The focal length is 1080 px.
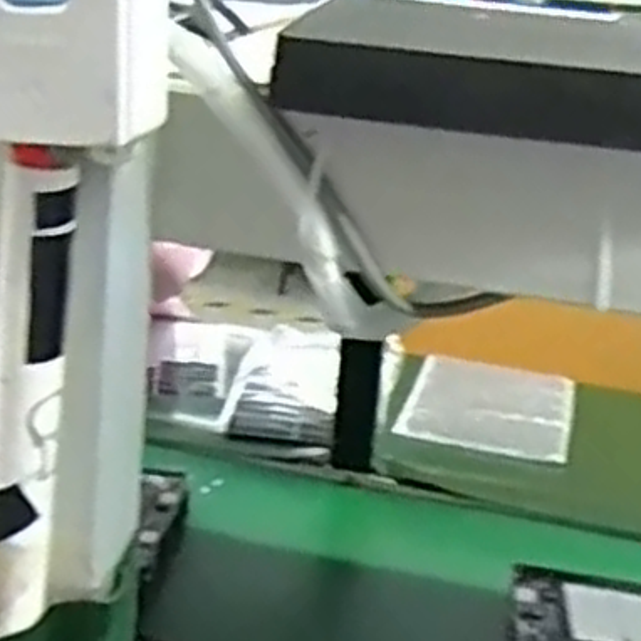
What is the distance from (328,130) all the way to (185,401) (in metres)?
0.973

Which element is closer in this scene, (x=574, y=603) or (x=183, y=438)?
(x=574, y=603)

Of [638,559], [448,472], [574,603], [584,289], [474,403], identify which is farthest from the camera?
[474,403]

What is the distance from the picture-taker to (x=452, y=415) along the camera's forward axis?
48.98 inches

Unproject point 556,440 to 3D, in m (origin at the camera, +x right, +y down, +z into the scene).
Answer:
(0.254, 0.125, 1.220)

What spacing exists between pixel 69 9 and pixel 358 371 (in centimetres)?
80.0

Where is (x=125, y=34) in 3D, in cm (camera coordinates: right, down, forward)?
(-5.0, -7.2, 26.6)

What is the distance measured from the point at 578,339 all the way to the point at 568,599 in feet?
3.689

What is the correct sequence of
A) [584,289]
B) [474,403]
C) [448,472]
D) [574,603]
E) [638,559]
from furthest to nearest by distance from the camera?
[474,403] → [448,472] → [638,559] → [574,603] → [584,289]

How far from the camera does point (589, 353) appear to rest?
1.988m

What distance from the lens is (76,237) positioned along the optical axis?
308mm

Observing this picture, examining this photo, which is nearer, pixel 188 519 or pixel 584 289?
pixel 584 289

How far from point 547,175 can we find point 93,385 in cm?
15.0

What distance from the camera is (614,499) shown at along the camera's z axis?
1098 mm

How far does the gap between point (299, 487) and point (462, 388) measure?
313 mm

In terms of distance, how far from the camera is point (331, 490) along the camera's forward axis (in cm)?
108.4

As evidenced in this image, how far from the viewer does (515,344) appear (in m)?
1.961

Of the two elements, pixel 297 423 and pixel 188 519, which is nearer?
pixel 188 519

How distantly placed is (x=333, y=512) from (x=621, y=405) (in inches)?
18.11

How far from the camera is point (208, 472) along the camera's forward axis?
1.088m

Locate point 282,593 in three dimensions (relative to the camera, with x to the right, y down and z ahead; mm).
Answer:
(-35, 239, 1018)

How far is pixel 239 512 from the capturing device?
1036 mm

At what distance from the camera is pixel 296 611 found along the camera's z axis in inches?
40.07
